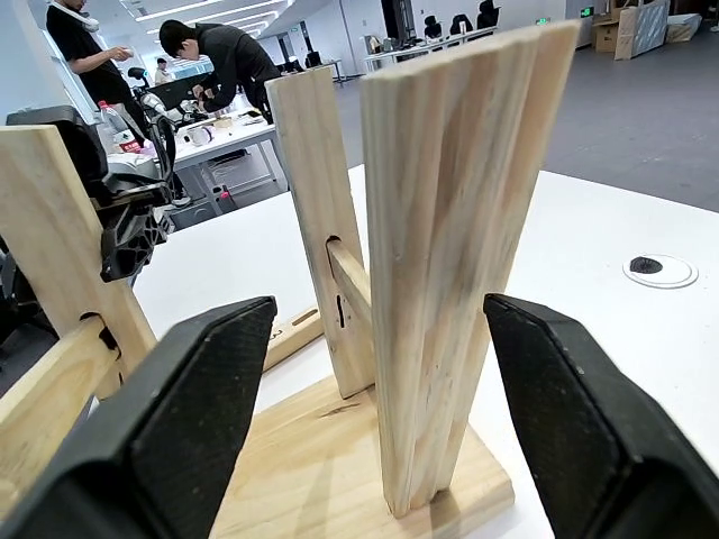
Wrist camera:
Estimate depth: the spot at pixel (480,483).
19.4 cm
I need to know: is the spot at pixel (51,286) nearer the camera than the spot at pixel (615,238) is? (yes/no)
yes
how far away is the spot at pixel (627,225) from the spot at pixel (303,170)
41.3 cm
